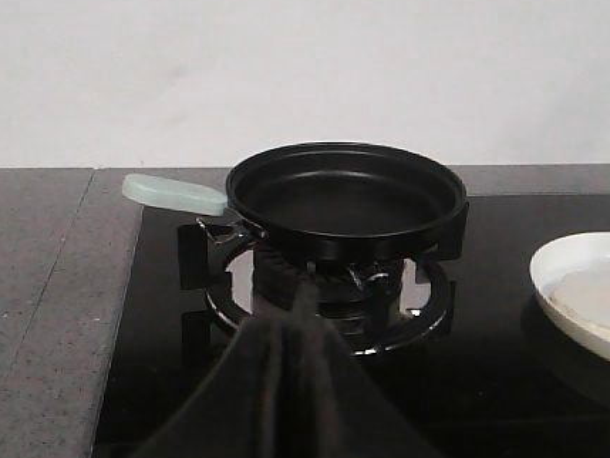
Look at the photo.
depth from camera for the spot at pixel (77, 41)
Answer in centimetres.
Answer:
68.2 cm
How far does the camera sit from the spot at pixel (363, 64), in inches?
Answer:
28.7 in
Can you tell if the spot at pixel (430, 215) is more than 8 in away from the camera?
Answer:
Yes
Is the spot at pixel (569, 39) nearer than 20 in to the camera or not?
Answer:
No
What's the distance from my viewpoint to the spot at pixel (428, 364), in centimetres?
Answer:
44.5 cm
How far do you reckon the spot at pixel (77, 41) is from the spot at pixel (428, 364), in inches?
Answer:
18.5 in
